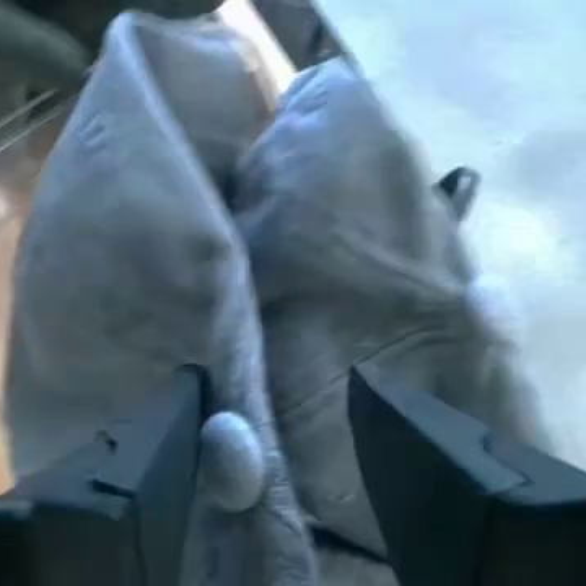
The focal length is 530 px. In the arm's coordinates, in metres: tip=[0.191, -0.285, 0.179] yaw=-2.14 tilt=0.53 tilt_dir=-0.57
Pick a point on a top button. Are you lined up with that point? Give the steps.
Top button: pixel (227, 459)
Where the gripper would land: (271, 383)
Offset right in the picture ~ -0.010 m
Offset up in the picture ~ -0.014 m
Picture right, in the arm's axes = (cos(yaw), sin(yaw)) = (cos(-2.14), sin(-2.14)) = (-0.539, -0.842)
Picture up, in the arm's axes = (-sin(yaw), cos(yaw)) = (0.842, -0.539)
Move = offset right * picture right + offset up * picture up = -0.010 * (-0.539, -0.842) + (-0.014) * (0.842, -0.539) = (-0.006, 0.016) m
Target = tip + move = (0.191, -0.285) + (-0.006, 0.016) = (0.185, -0.269) m
Length of the move = sqrt((-0.006)**2 + 0.016**2) = 0.017 m
Lined up (within 0.02 m)? 0.017 < 0.02, so yes
